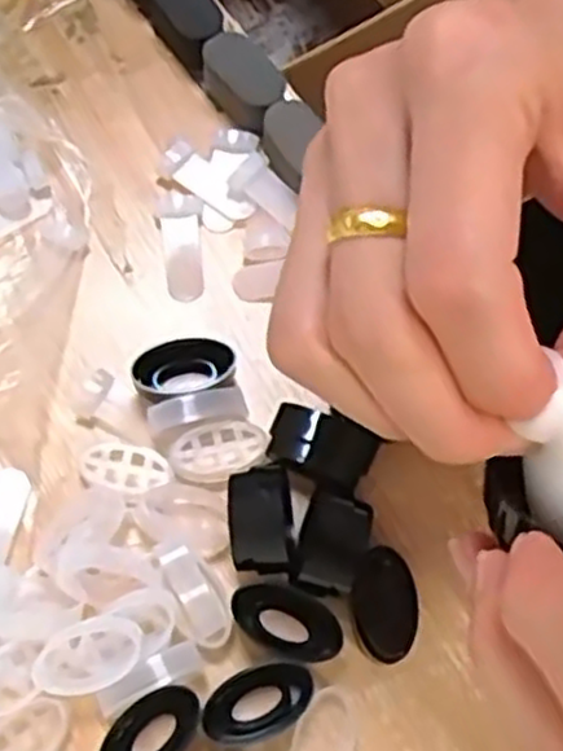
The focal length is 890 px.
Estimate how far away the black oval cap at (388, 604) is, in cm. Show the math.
Endpoints: (371, 548), (399, 661)
True size ≈ 3.6 cm
Apparent size = √((399 − 371)² + (661 − 548)²) = 116 px
Depth = focal length × true size / apparent size = 890 × 3.6 / 116 = 27.6 cm
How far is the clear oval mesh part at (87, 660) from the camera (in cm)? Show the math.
Endpoints: (34, 684), (142, 630)
True size ≈ 3.6 cm
Apparent size = √((142 − 34)² + (684 − 630)²) = 121 px
Depth = focal length × true size / apparent size = 890 × 3.6 / 121 = 26.5 cm
